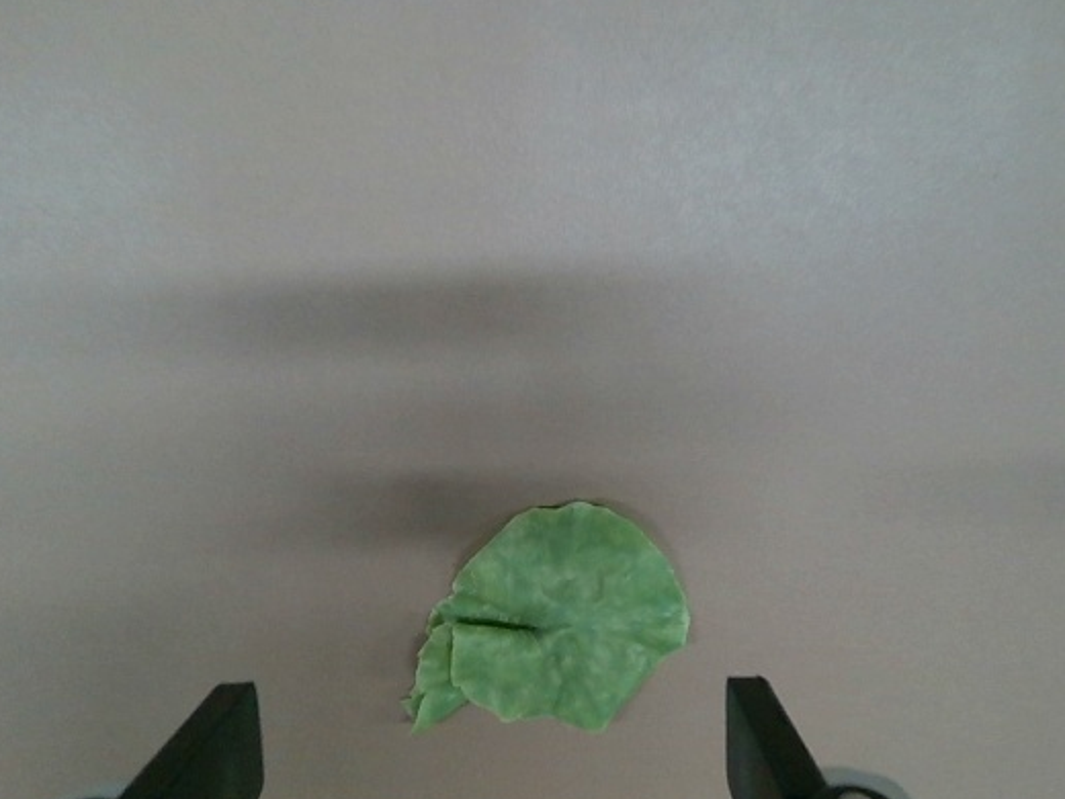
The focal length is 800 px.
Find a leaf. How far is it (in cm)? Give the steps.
Location: (568, 609)
Edges: (479, 705), (643, 532)
Size in pixels = sqrt((643 - 479)^2 + (705 - 532)^2) = 238 px
True size ≈ 11.2 cm
Distance from the camera = focal length * true size / size in pixels = 800 * 11.2 / 238 = 37.6 cm
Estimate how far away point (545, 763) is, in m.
0.394
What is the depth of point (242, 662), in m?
0.392
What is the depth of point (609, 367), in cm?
34.9
